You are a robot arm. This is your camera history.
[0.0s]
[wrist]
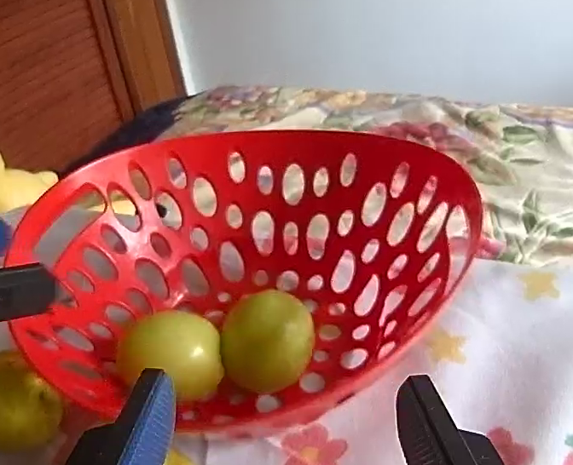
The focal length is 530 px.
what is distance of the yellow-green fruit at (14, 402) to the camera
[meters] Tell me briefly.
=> It's about 0.240m away.
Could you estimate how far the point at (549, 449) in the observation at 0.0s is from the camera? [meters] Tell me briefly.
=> Maybe 0.222m.
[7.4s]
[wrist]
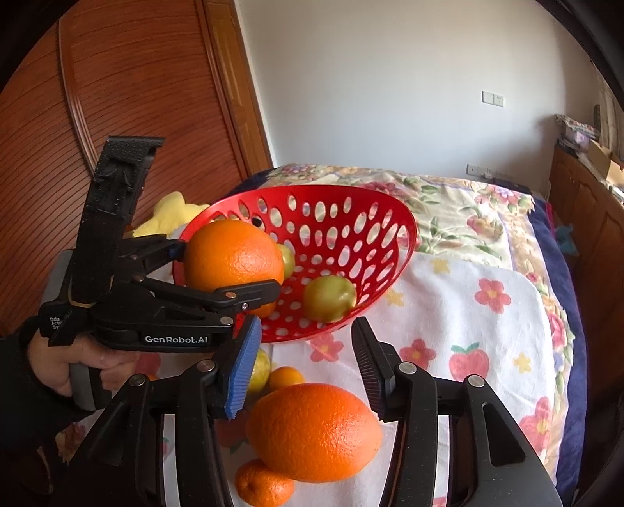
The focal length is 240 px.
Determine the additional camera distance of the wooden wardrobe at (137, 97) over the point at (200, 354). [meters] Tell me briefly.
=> Just about 0.332m.
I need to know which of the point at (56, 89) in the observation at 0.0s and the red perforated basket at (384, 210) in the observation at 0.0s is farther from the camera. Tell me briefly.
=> The point at (56, 89) in the observation at 0.0s, I'd say.
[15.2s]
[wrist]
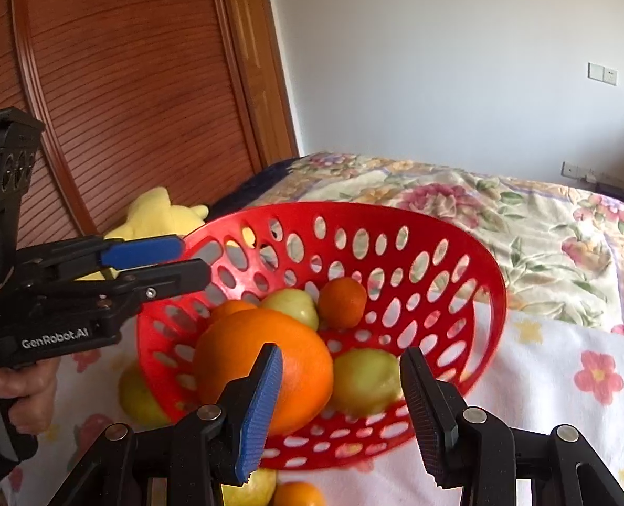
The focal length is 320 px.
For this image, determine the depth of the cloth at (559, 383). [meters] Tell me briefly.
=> I'd estimate 0.187m.
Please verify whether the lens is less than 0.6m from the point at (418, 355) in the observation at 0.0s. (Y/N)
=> Y
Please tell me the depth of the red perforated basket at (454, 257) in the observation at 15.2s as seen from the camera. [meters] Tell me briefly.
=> It's about 0.219m away.
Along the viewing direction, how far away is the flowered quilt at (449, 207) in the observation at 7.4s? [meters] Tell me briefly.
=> About 0.837m.
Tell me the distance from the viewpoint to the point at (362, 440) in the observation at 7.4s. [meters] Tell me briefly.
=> Roughly 0.112m.
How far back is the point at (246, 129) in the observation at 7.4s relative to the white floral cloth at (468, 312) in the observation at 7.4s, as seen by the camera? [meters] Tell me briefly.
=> It's 1.585m deeper.
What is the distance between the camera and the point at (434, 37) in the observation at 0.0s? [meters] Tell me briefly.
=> It's roughly 1.817m from the lens.
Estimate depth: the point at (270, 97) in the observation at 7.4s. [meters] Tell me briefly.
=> I'd estimate 1.768m.
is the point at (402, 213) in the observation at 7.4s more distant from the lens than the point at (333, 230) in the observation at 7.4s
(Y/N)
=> N
